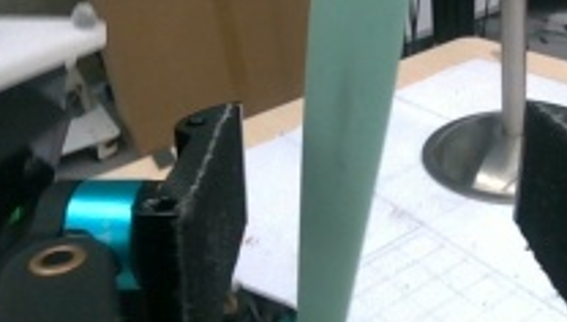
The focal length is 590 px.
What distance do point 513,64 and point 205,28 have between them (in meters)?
1.560

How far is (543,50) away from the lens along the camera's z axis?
2.364m

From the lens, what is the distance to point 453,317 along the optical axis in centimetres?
33.7

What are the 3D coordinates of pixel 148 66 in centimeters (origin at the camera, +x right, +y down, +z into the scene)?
(-41.8, -29.6, 186.7)

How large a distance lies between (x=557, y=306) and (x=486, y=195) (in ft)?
0.380

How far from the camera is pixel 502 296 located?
0.345 metres

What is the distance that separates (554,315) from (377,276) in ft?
0.347

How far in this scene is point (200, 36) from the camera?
1896 mm

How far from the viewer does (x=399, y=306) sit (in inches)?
13.82

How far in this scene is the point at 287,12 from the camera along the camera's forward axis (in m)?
2.000

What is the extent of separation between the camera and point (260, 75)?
2.040 meters

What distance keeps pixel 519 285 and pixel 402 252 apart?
0.077 m

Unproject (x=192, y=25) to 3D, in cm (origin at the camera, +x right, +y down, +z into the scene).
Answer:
(-28.5, -42.8, 187.2)

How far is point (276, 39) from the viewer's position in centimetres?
201.9

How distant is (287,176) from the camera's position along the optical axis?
0.506 metres

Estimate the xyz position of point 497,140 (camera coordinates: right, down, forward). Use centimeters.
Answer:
(17.8, -1.7, 48.0)
